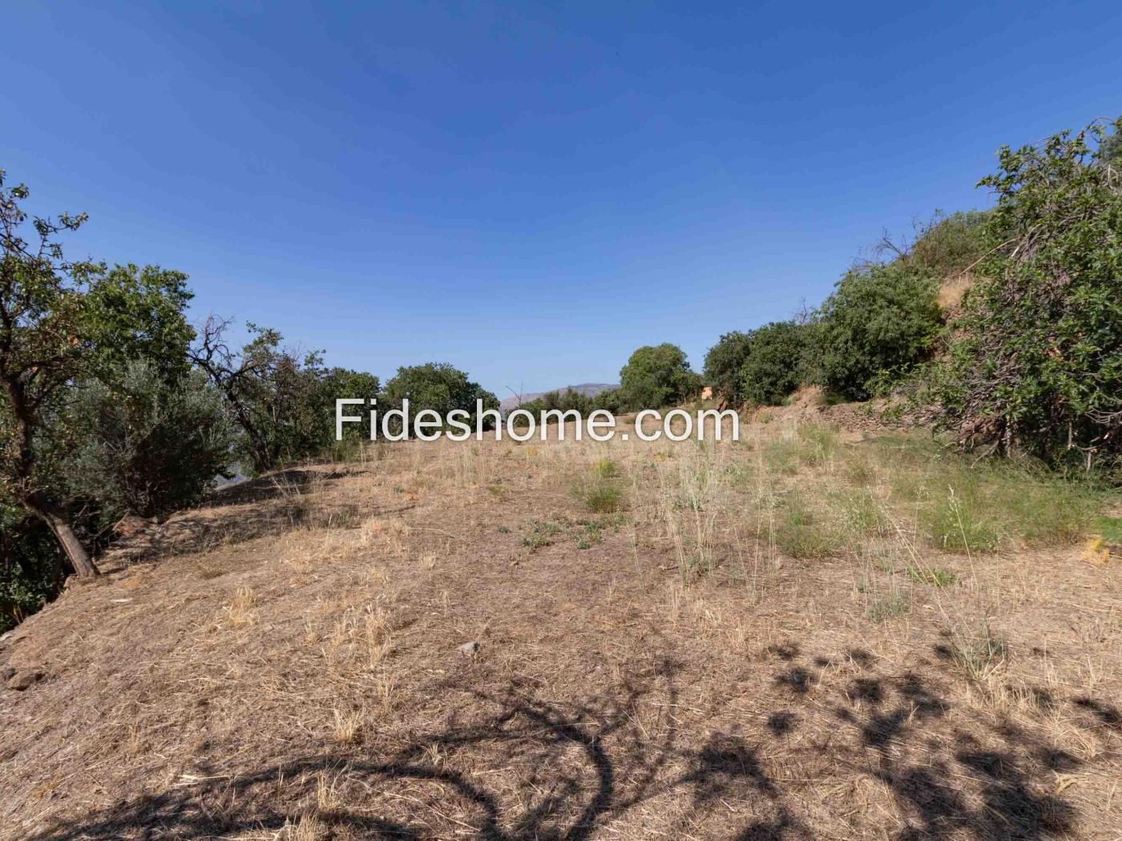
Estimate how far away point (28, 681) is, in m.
2.71
